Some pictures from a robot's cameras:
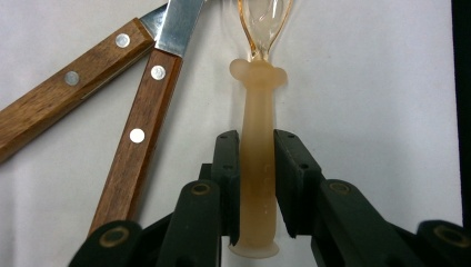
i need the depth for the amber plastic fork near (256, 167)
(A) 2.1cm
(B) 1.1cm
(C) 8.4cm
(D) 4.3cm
(C) 8.4cm
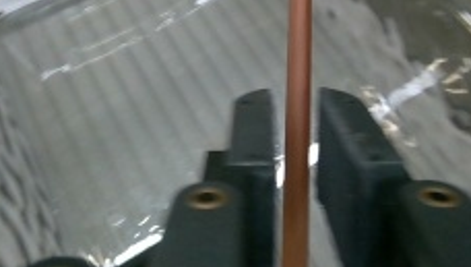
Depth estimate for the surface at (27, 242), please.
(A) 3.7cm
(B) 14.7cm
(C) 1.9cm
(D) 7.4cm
(B) 14.7cm
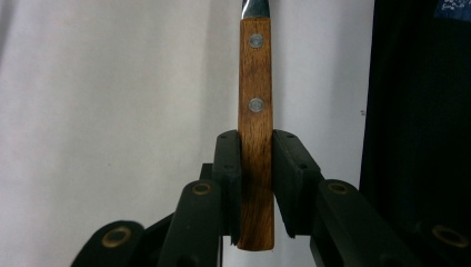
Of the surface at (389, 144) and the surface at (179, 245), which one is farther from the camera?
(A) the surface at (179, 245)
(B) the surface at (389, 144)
(B) the surface at (389, 144)
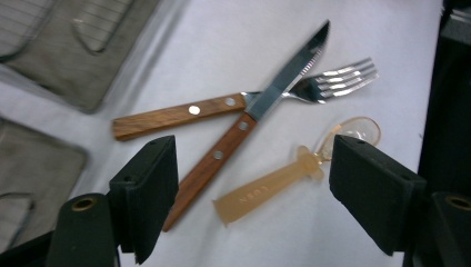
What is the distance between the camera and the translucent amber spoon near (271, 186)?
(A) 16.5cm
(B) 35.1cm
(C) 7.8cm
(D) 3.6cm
(A) 16.5cm
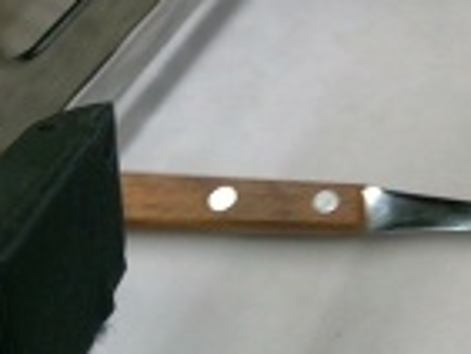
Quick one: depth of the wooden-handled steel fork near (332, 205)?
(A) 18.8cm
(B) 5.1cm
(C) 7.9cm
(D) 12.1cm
(A) 18.8cm
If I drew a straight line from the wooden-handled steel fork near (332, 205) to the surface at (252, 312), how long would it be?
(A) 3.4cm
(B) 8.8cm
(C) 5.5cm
(A) 3.4cm
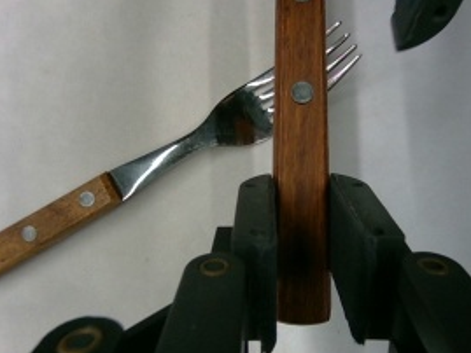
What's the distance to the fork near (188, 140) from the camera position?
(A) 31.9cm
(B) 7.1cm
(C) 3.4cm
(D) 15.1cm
(D) 15.1cm
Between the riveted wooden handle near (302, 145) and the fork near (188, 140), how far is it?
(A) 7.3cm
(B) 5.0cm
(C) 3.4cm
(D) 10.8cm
(A) 7.3cm
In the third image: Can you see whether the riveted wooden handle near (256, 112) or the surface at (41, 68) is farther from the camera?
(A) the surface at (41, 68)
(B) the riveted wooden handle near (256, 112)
(A) the surface at (41, 68)
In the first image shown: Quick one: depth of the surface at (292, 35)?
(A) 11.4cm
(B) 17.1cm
(A) 11.4cm
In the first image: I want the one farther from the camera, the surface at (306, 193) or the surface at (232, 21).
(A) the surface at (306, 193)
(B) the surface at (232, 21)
(B) the surface at (232, 21)
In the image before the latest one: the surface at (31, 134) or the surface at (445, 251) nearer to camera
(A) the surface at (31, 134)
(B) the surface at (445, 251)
(A) the surface at (31, 134)
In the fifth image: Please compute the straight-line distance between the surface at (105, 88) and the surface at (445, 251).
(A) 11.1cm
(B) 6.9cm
(A) 11.1cm
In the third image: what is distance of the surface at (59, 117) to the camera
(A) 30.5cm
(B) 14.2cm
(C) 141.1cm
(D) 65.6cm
(B) 14.2cm
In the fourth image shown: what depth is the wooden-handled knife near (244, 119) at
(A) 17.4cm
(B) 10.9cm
(A) 17.4cm
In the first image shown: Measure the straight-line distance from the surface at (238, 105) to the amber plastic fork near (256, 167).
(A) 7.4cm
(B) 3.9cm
(B) 3.9cm
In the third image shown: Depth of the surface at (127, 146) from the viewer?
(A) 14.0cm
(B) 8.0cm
(A) 14.0cm
